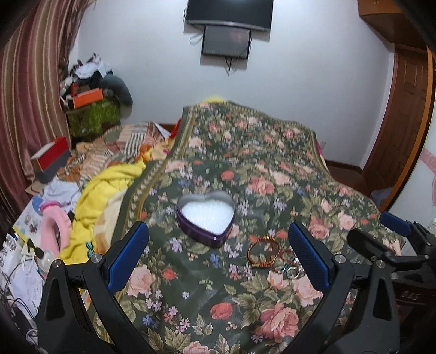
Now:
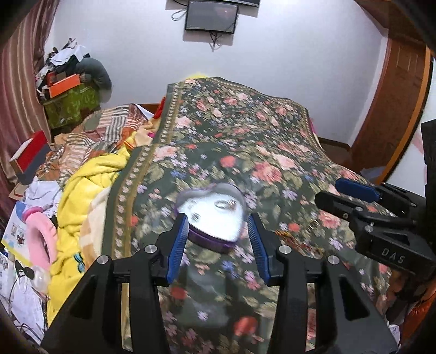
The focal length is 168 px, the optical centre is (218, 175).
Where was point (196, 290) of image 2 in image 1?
[184, 273]
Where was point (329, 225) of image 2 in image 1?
[318, 235]
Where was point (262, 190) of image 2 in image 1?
[255, 200]
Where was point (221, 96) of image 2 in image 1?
[232, 120]
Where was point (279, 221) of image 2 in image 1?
[268, 227]
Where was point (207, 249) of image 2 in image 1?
[199, 242]
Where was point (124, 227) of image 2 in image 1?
[134, 220]
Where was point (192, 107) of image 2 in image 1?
[204, 129]
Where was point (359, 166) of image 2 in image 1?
[371, 188]
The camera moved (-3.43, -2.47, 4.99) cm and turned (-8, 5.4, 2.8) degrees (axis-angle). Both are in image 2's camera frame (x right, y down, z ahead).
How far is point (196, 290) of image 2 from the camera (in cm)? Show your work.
Same point in image 1: (184, 273)
Lens distortion: too large to triangulate
Depth ~ 15.8 cm
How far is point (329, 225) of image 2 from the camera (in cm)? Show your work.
Same point in image 1: (318, 235)
Lens distortion: too large to triangulate
Depth ~ 25.9 cm
